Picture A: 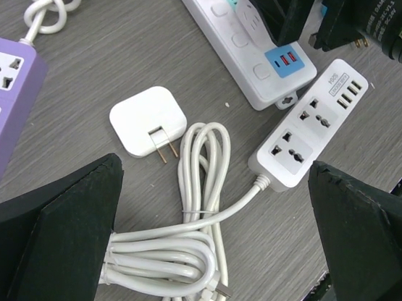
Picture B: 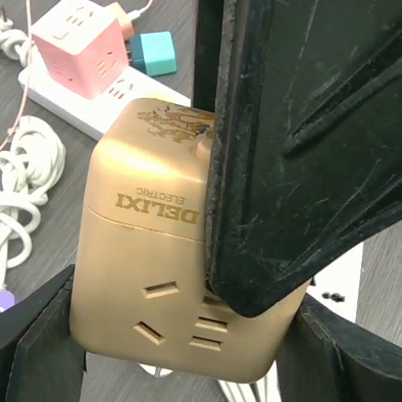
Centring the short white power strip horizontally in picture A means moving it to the left.
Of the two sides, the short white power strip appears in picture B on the left.
